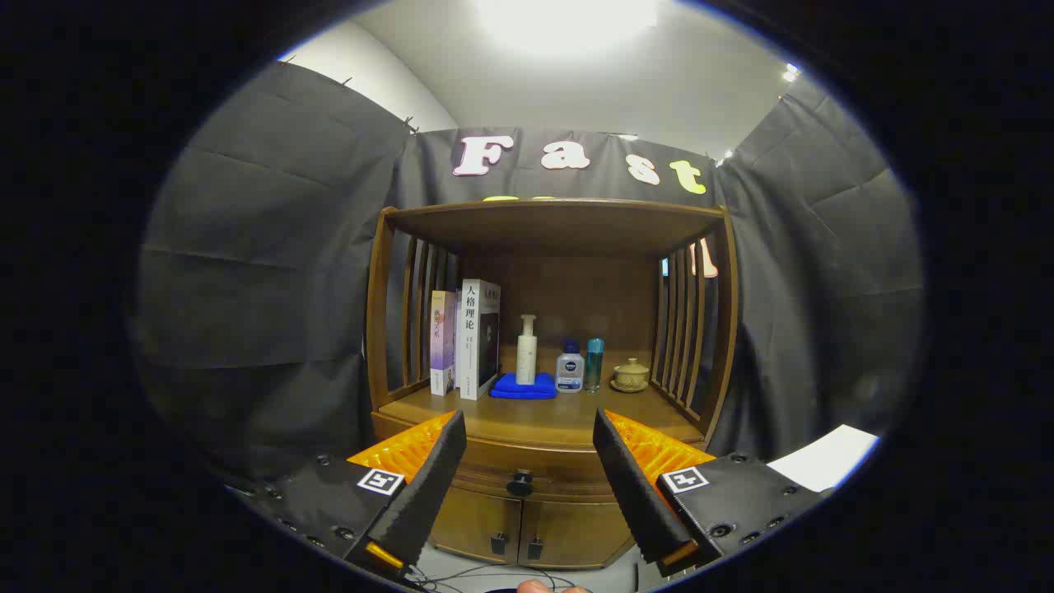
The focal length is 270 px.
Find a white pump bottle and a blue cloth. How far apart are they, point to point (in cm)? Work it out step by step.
White pump bottle: at (529, 340), depth ≈ 59.2 cm
Blue cloth: at (506, 389), depth ≈ 52.6 cm
Offset in the image plane ≈ 11.8 cm
Depth offset = 59.2 - 52.6 = 6.6 cm
Straight-line distance = √(offset in the image plane² + depth offset²) = √(11.8² + 6.6²) = 13.5 cm
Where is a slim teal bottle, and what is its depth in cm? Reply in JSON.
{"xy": [594, 347], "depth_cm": 57.0}
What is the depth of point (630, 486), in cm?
7.1
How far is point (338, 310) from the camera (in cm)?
83.3
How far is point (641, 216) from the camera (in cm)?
37.2
